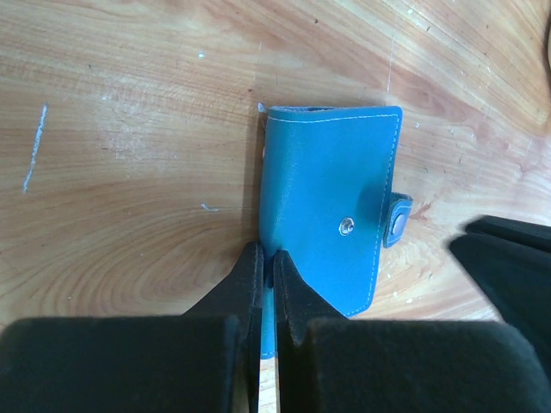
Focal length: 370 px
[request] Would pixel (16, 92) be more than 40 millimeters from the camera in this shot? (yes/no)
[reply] yes
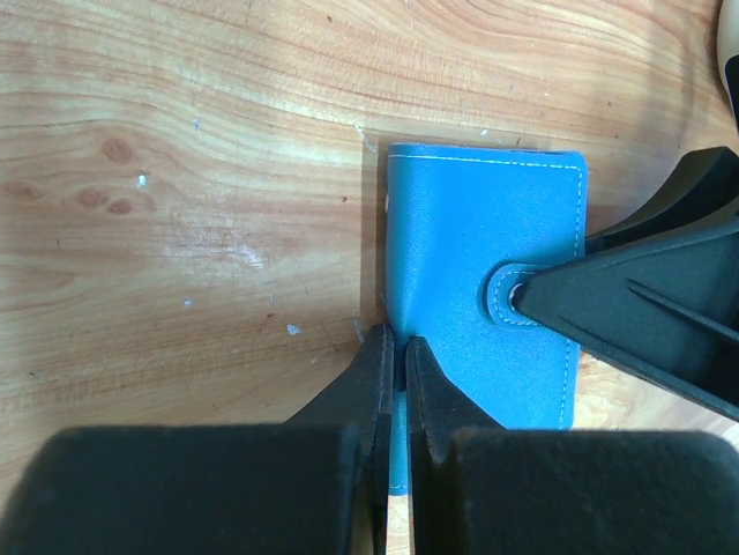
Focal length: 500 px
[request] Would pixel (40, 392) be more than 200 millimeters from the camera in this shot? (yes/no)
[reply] no
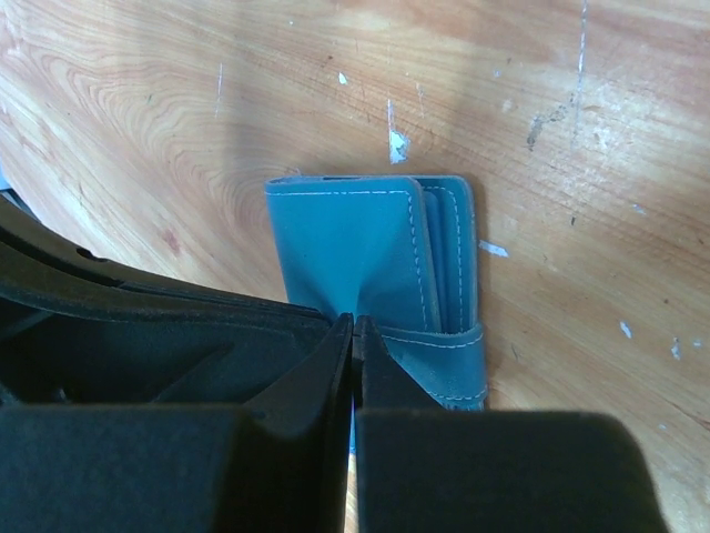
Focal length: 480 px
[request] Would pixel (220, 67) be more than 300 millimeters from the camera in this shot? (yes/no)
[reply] no
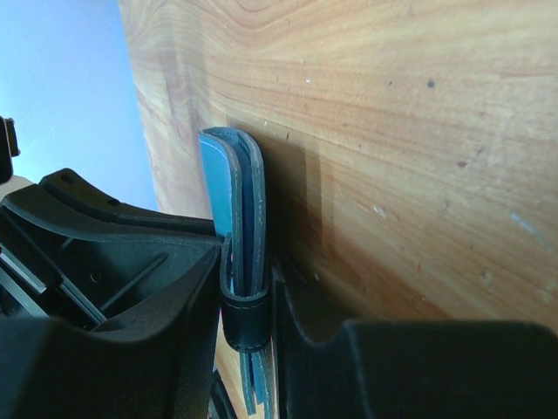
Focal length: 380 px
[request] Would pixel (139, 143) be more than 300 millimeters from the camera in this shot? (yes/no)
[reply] yes
